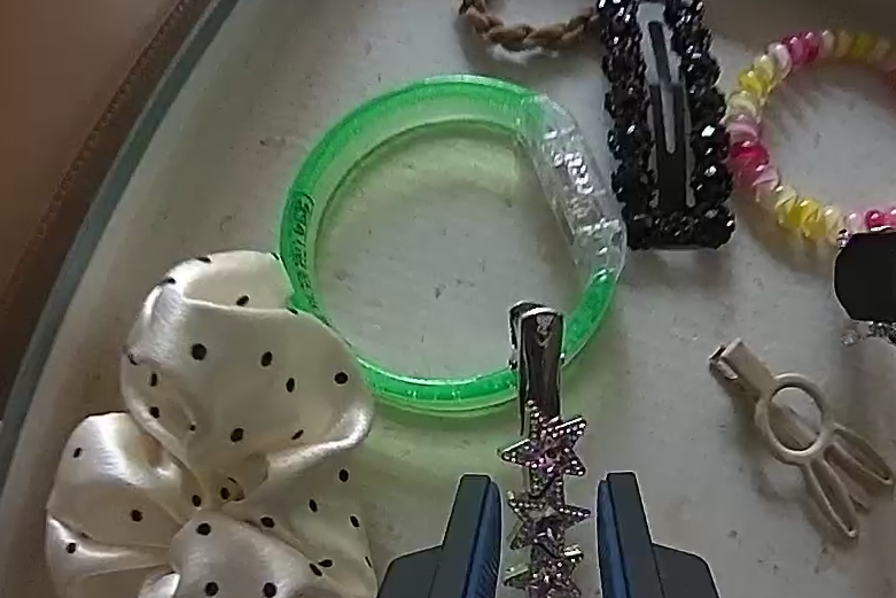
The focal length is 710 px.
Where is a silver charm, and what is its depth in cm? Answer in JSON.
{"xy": [545, 453], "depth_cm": 13.2}
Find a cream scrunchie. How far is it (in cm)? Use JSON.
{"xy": [208, 521], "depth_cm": 10.6}
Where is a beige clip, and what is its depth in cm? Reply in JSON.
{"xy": [844, 474], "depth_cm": 15.2}
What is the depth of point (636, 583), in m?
0.090
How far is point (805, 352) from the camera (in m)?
0.160
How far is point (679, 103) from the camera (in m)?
0.158
